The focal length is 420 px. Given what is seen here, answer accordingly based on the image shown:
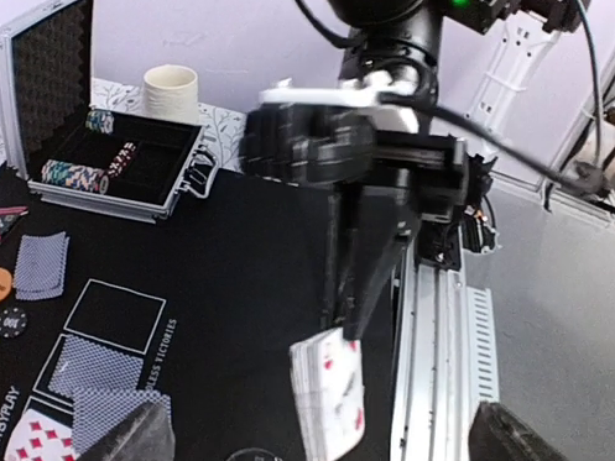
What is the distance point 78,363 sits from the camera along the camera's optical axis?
1.184 feet

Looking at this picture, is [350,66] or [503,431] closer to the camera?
[503,431]

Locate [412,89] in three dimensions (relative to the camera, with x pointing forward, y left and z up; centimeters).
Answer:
(19.9, -5.3, 7.1)

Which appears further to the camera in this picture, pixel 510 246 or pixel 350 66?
pixel 510 246

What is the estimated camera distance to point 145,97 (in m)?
0.625

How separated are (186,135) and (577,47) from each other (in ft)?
2.223

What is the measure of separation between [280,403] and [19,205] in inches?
16.80

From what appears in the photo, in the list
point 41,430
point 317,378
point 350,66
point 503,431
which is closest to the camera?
point 503,431

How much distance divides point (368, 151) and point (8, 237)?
0.499m

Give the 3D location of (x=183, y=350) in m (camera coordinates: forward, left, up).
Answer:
(0.404, 0.125, -0.122)

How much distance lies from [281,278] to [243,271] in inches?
1.82

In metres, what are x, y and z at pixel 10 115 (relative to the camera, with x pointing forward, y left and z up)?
(0.404, 0.355, 0.133)

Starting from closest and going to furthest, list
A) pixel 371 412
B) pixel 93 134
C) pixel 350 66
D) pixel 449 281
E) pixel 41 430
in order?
pixel 350 66 → pixel 41 430 → pixel 371 412 → pixel 449 281 → pixel 93 134

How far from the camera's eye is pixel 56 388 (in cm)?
33.9

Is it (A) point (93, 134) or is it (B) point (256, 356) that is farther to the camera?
(A) point (93, 134)

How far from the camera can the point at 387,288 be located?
51.9 cm

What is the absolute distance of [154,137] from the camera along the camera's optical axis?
2.029 ft

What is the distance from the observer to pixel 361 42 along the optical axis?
0.213 metres

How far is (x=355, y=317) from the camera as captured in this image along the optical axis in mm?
204

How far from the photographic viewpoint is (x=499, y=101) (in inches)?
17.76

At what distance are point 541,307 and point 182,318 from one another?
487 mm

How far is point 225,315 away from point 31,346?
0.705 feet

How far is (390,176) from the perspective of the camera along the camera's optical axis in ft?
0.614
